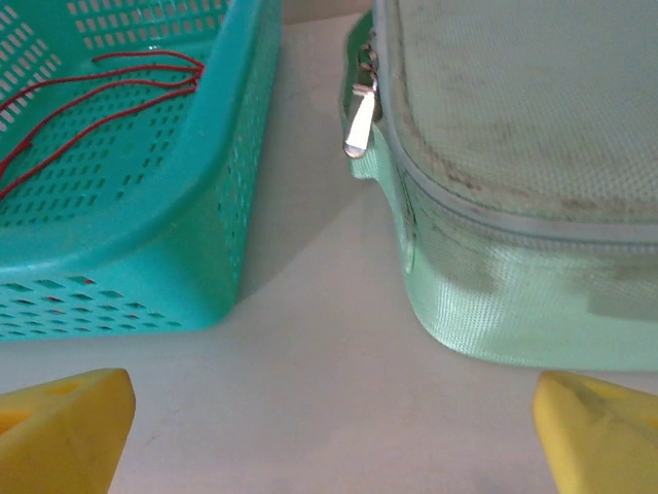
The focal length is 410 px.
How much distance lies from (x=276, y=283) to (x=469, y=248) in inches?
4.26

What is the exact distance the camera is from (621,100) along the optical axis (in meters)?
0.10

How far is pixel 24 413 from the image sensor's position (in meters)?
0.07

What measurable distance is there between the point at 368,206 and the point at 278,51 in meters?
0.20

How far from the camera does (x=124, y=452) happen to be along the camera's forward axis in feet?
0.51

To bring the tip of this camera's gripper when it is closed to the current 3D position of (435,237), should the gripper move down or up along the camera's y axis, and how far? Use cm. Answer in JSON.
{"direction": "up", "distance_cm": 3.6}

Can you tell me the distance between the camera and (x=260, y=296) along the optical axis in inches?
7.48

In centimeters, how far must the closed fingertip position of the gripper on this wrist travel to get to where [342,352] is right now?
7.4

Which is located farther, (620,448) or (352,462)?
(352,462)

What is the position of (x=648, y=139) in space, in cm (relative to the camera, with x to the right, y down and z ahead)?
(7.5, -2.5, 9.4)

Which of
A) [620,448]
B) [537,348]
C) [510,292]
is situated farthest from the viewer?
[537,348]

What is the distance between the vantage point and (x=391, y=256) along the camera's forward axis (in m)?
0.19

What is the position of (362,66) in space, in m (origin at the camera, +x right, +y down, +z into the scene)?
(0.013, -0.068, 0.151)

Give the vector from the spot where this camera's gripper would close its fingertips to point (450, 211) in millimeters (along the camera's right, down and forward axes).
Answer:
(29, -42, 6)

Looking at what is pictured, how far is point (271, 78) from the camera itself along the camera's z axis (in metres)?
0.28

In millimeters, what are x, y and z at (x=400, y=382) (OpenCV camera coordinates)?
(28, 52, 156)

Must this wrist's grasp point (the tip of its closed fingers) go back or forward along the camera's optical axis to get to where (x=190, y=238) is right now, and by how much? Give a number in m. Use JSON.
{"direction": "forward", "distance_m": 0.022}

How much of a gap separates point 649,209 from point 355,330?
114 mm

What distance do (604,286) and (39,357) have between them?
0.23 meters

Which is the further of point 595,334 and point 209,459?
point 209,459

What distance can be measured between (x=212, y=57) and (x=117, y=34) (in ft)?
1.00

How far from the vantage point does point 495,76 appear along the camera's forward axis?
4.69 inches

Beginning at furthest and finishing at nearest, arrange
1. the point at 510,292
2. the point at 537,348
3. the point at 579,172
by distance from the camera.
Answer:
the point at 537,348
the point at 510,292
the point at 579,172

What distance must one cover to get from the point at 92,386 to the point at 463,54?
13.8 centimetres

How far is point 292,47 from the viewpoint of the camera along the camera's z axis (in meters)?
0.34

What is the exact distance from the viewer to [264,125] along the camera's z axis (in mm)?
274
